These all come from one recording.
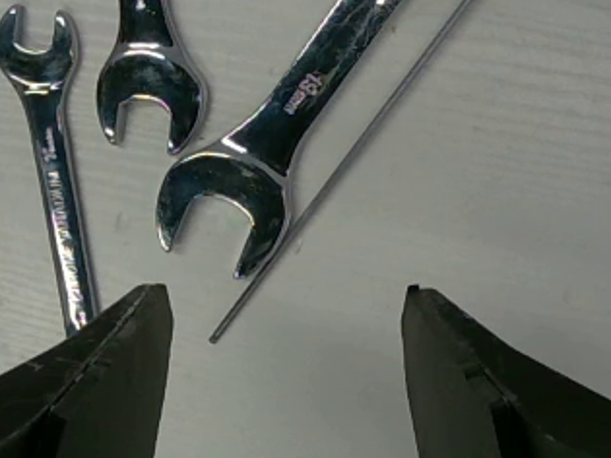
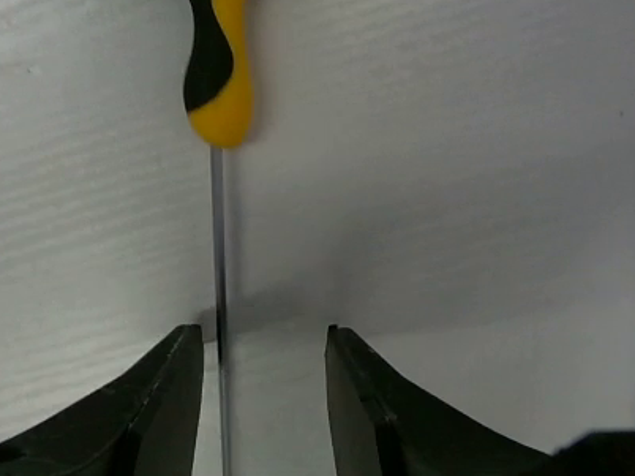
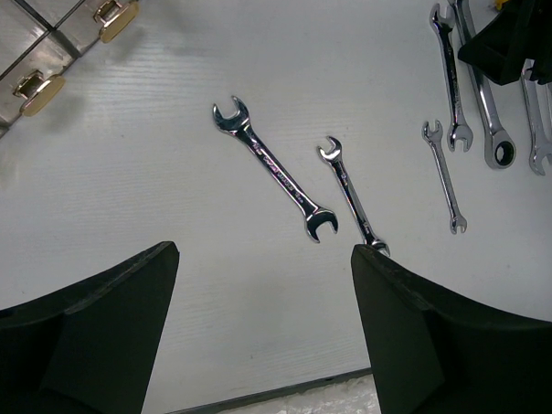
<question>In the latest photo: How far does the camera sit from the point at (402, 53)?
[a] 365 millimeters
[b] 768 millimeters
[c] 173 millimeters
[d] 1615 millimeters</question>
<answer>[a]</answer>
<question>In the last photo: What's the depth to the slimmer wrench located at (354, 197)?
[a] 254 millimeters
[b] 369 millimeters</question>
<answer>[b]</answer>
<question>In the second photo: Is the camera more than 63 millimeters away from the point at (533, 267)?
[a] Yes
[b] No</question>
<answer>[a]</answer>
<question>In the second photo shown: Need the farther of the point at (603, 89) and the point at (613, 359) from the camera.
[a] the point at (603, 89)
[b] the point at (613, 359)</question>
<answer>[b]</answer>
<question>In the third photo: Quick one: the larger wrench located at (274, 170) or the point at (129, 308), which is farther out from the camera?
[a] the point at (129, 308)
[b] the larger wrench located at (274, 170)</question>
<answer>[b]</answer>
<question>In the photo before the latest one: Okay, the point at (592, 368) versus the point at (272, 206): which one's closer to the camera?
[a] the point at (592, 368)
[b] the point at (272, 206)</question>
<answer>[b]</answer>
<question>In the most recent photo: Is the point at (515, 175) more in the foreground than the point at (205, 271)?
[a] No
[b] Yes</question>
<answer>[a]</answer>
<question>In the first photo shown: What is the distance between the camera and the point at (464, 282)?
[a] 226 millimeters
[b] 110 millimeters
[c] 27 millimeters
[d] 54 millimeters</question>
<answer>[a]</answer>
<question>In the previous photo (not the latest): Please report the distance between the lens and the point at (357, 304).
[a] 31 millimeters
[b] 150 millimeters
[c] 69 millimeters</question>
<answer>[b]</answer>
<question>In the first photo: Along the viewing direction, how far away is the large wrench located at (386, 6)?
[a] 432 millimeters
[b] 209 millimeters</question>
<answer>[b]</answer>
